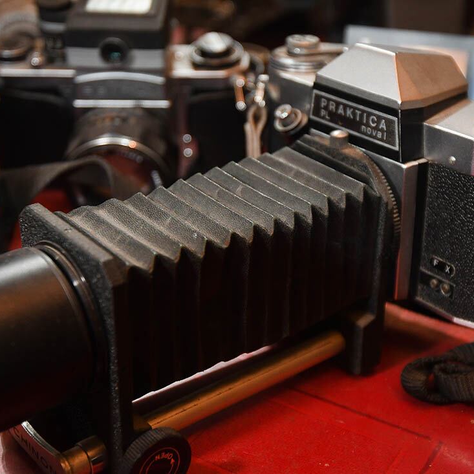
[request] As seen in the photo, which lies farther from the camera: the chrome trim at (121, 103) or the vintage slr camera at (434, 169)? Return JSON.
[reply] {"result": "chrome trim"}
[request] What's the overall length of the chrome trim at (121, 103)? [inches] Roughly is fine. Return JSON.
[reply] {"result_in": 2}
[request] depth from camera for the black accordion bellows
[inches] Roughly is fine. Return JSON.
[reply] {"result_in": 19}
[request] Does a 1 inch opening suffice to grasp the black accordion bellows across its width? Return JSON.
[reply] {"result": false}
